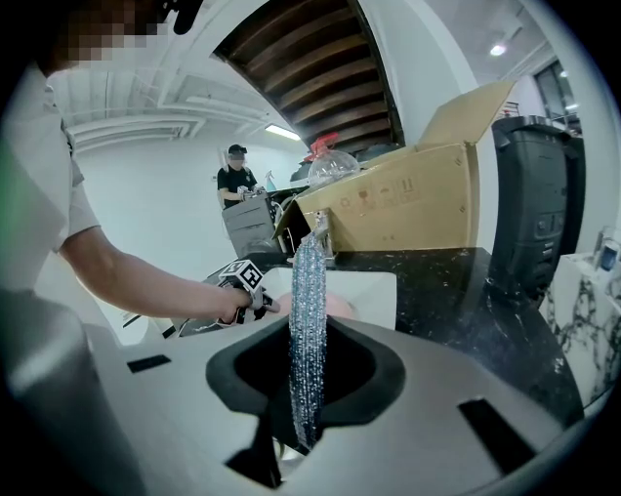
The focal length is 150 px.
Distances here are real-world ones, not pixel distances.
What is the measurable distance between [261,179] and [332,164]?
2.659 m

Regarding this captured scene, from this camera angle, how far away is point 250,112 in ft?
5.702

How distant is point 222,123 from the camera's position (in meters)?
1.855

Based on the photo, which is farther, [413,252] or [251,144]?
[251,144]

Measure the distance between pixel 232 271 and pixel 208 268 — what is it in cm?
207.4

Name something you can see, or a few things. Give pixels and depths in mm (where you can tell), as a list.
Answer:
- plate (338,307)
- scrubber (309,301): 86 mm
- person (236,175): 1598 mm

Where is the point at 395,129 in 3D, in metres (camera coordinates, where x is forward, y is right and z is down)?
(1.502, 1.170, -1.614)

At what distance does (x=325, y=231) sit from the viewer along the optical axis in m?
0.456

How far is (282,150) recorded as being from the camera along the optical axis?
322.7cm

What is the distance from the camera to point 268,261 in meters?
0.624

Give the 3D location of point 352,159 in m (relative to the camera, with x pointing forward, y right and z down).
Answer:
(0.561, 0.182, -0.378)

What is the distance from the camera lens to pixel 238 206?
0.880m

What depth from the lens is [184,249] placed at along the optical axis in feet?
5.373

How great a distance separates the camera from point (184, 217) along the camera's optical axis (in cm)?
164.4

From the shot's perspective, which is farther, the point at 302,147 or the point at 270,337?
the point at 302,147

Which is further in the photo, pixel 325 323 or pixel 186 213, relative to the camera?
pixel 186 213

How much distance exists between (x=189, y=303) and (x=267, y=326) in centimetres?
25.6

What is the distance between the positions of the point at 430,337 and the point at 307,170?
149.8 centimetres
